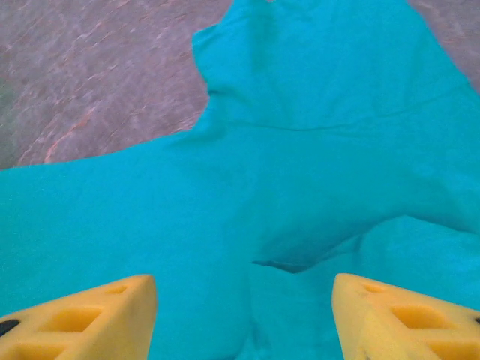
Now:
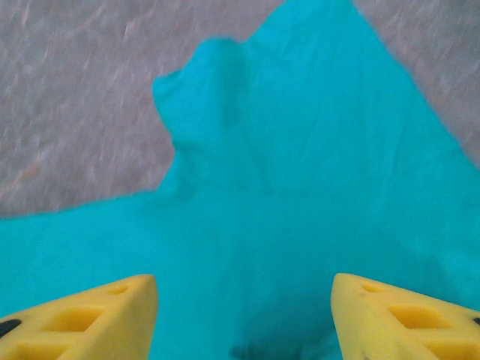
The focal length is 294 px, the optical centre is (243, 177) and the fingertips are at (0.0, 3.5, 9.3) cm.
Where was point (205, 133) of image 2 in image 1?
[236, 78]
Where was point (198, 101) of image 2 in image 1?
[230, 50]
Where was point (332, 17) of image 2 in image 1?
out of view
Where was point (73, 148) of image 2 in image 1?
[119, 101]
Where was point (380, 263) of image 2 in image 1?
[389, 187]
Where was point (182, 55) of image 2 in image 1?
[218, 16]
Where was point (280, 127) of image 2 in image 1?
[303, 71]
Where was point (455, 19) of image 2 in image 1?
out of view
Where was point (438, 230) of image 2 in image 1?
[444, 156]
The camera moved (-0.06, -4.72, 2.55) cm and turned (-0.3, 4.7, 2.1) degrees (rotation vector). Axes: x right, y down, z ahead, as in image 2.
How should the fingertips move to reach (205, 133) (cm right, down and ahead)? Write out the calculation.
Match in image 1: (236, 78)
Lens distortion: small
With the camera's turn undone = (236, 78) rotated by (0.3, -4.7, -2.1) degrees = (208, 76)
Disparity in y = 76 - 133 = -57 px
Pixels from centre = 76 - 177 = -101 px
Depth = (focal length * move down - pixels from centre * move ahead) / disparity = (294 * (-4.72) - (-101) * 2.55) / (-57) = (-1387.68 - (-257.55)) / (-57) = -1130.13 / (-57) = 19.8 cm
Right of the camera = (x - centre x) * depth / focal length = (205 - 243) * 19.8 / 294 = -2.6 cm
Down from the camera = (y - centre y) * depth / focal length = (133 - 177) * 19.8 / 294 = -3.0 cm
From the fingertips = (right, down, depth) - fingertips = (-2.6, -3.0, 19.8) - (0.0, 3.5, 9.3) = (-2.6, -6.5, 10.5) cm
Would the fingertips close on that exact spot? no
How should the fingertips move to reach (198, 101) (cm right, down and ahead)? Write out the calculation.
Match in image 1: (230, 50)
Lens distortion: small
With the camera's turn undone = (230, 50) rotated by (0.3, -4.7, -2.1) degrees = (201, 48)
Disparity in y = 48 - 101 = -53 px
Pixels from centre = 48 - 177 = -129 px
Depth = (focal length * move down - pixels from centre * move ahead) / disparity = (294 * (-4.72) - (-129) * 2.55) / (-53) = (-1387.68 - (-328.95)) / (-53) = -1058.73 / (-53) = 20.0 cm
Right of the camera = (x - centre x) * depth / focal length = (198 - 243) * 20.0 / 294 = -3.1 cm
Down from the camera = (y - centre y) * depth / focal length = (101 - 177) * 20.0 / 294 = -5.2 cm
From the fingertips = (right, down, depth) - fingertips = (-3.1, -5.2, 20.0) - (0.0, 3.5, 9.3) = (-3.1, -8.7, 10.7) cm
Would the fingertips close on that exact spot? no
